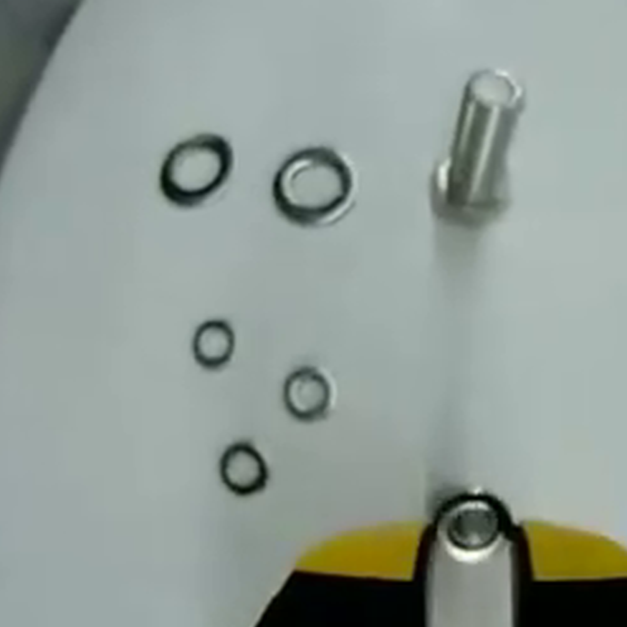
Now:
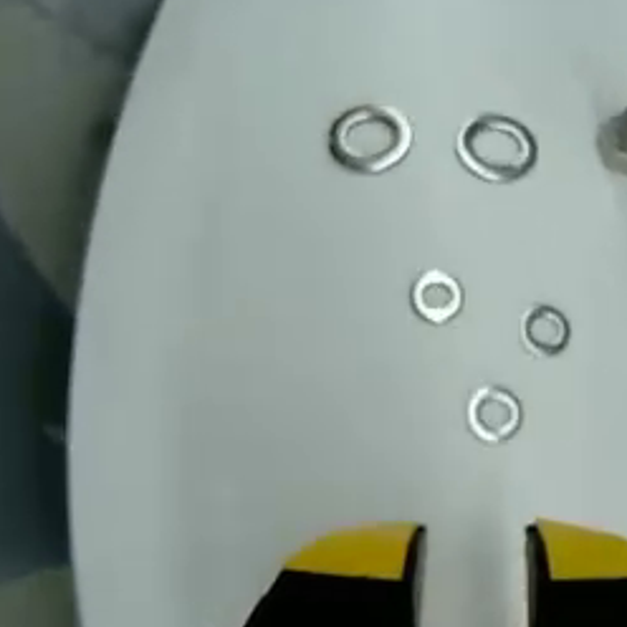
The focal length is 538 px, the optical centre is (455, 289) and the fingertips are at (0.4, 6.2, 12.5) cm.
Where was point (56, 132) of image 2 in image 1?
out of view
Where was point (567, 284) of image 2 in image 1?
[347, 344]
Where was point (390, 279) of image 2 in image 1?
[178, 320]
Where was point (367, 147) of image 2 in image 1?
[194, 179]
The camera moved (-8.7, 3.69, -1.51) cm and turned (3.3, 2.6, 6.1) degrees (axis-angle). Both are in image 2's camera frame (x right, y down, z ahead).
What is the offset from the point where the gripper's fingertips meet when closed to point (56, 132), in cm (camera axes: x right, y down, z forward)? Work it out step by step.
Match in image 1: out of view, so can't triangulate
Estimated depth ≈ 19.9 cm
Right of the camera ≈ -19.2 cm
Down from the camera ≈ -7.6 cm
Offset = (right, down, depth) - fingertips = (-19.2, -7.6, 19.9) - (0.4, 6.2, 12.5) = (-19.6, -13.8, 7.4) cm
Between the fingers? no
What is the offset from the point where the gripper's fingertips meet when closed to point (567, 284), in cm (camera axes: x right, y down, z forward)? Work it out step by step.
Match in image 1: (347, 344)
Lens distortion: small
With the camera's turn undone = (347, 344) rotated by (-3.3, -2.6, -6.1) degrees = (329, 389)
Shift in x = 329 - 567 = -238 px
Pixels from centre = 329 - 455 = -126 px
Depth = (focal length × move right - pixels from centre × move ahead) / shift = (538 × (-8.7) - (-126) × (-1.51)) / (-238) = (-4680.6 - 190.26) / (-238) = -4870.86 / (-238) = 20.5 cm
Right of the camera = (x - centre x) × depth / focal length = (567 - 455) × 20.5 / 538 = 4.3 cm
Down from the camera = (y - centre y) × depth / focal length = (284 - 289) × 20.5 / 538 = -0.2 cm
Offset = (right, down, depth) - fingertips = (4.3, -0.2, 20.5) - (0.4, 6.2, 12.5) = (3.9, -6.4, 8.0) cm
Between the fingers? no
